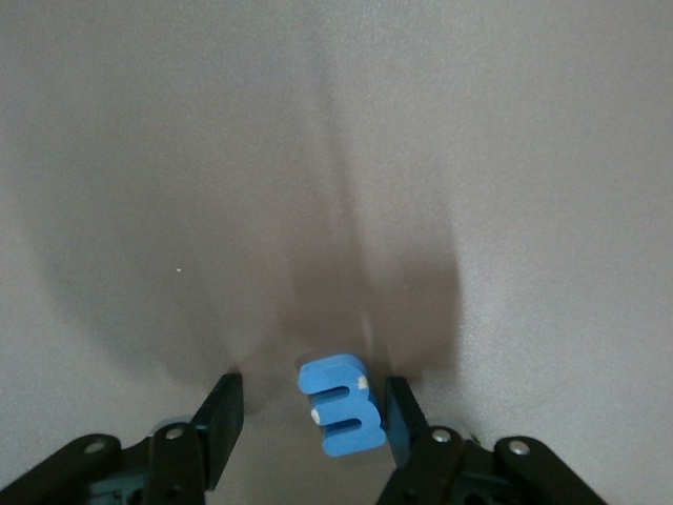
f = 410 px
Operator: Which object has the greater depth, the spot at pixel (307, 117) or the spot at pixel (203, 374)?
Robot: spot at pixel (203, 374)
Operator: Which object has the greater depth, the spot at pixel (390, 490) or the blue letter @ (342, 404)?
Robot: blue letter @ (342, 404)
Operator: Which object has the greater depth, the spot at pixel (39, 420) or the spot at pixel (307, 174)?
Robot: spot at pixel (39, 420)
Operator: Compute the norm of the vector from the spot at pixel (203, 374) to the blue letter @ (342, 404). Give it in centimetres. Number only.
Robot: 5.3
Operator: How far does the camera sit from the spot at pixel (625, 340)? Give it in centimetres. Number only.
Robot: 14.2
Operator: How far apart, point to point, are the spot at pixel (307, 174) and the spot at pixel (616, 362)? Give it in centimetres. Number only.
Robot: 12.7
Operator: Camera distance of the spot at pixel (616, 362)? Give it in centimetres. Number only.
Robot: 14.4
